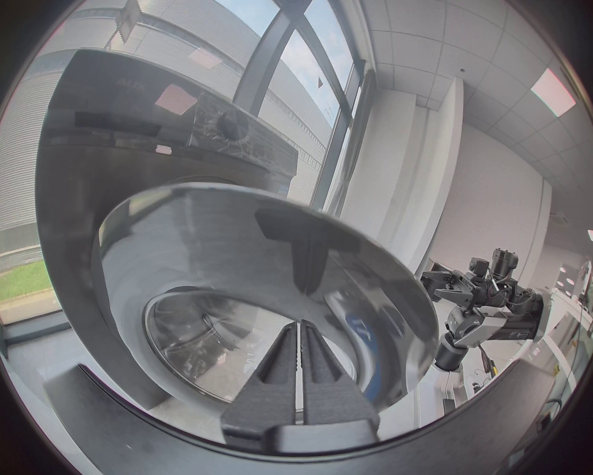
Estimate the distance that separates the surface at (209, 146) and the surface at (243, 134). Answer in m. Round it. about 0.10 m
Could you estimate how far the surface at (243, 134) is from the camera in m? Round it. about 0.30 m
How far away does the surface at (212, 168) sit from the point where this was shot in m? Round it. about 0.27 m
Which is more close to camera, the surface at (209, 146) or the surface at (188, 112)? the surface at (188, 112)
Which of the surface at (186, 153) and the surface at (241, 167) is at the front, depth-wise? the surface at (186, 153)
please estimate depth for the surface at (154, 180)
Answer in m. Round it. about 0.19 m
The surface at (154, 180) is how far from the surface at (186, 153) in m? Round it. about 0.07 m
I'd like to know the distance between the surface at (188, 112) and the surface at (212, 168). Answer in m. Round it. about 0.11 m
